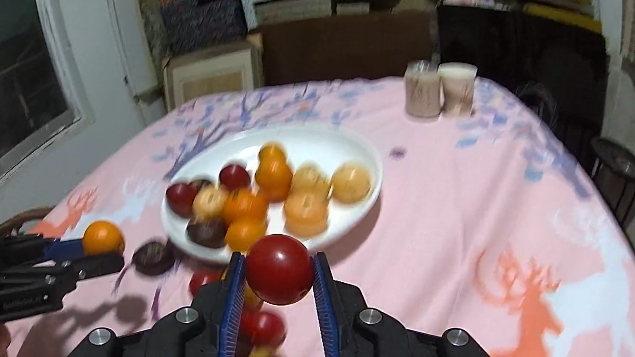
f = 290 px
(1) From the camera's view, would pushing the orange at pixel (102, 237) on its right side make it slide toward the pale paper cup? Return JSON.
Solution: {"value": "no"}
(2) If the gripper were directly over the pale paper cup but should be over the red tomato at pixel (279, 265), which way should it shift to correct the error, right or left? Return JSON.
Solution: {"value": "left"}
(3) If you subtract the horizontal image position of the orange at pixel (102, 237) from that of the red tomato at pixel (279, 265), measured from the left edge, is the result positive? Return JSON.
Solution: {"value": "yes"}
